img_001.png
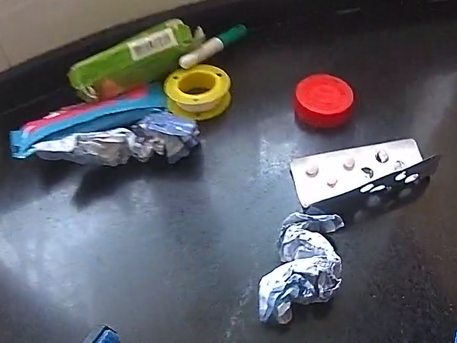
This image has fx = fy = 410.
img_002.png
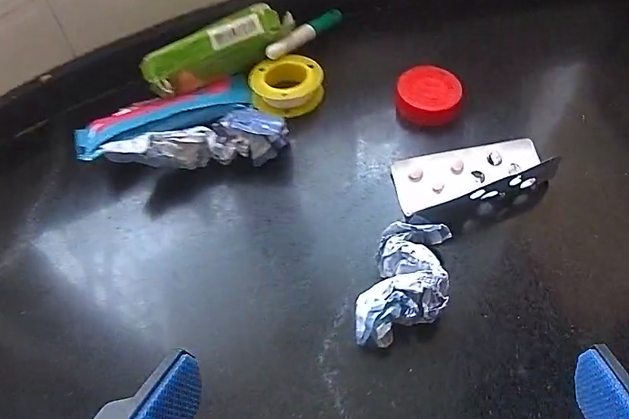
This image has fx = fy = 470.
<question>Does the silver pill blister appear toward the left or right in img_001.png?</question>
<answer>right</answer>
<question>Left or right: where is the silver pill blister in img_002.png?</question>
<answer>right</answer>
